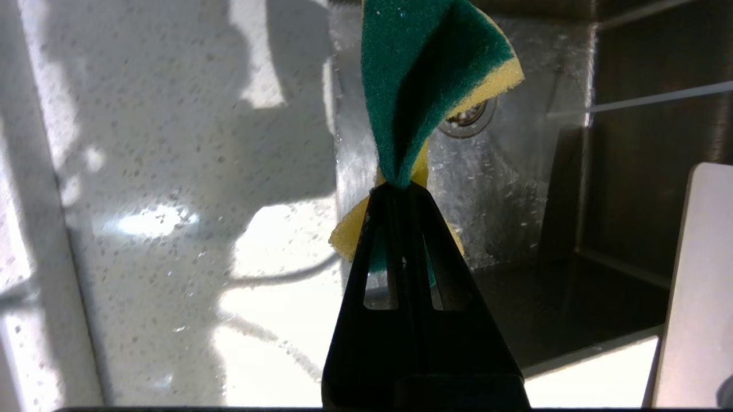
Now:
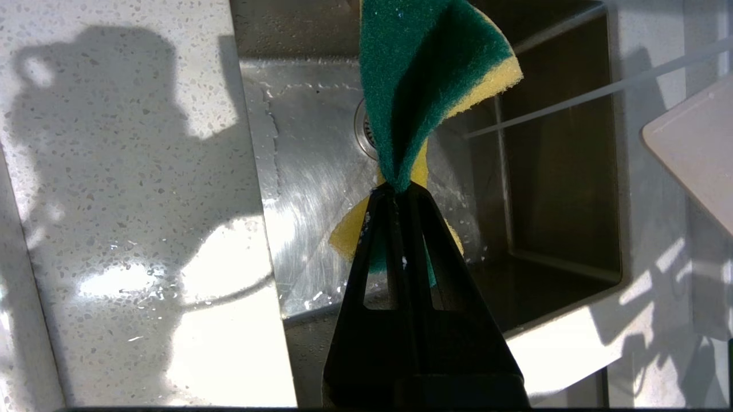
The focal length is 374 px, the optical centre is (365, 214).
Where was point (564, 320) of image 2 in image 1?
[646, 345]
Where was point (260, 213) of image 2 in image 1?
[333, 195]
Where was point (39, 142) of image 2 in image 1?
[81, 86]
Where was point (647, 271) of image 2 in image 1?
out of view
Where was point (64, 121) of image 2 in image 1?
[112, 61]
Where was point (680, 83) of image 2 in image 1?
out of view
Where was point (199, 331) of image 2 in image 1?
[252, 327]
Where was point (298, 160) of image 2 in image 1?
[361, 126]
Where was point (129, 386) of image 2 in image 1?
[171, 382]
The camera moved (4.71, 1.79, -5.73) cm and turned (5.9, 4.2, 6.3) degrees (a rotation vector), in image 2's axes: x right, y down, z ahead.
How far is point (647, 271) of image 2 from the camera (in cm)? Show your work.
Same point in image 1: out of view, so can't triangulate
Depth by eye: about 57.2 cm
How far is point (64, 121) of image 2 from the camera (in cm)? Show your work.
Same point in image 1: (112, 61)
Lens distortion: small
Corrected for the turn = (112, 61) rotated by (-5.9, -4.2, -6.3) degrees = (65, 127)
Parallax in y = 127 - 121 = 6 px, too small to triangulate
Depth by eye: about 24.9 cm
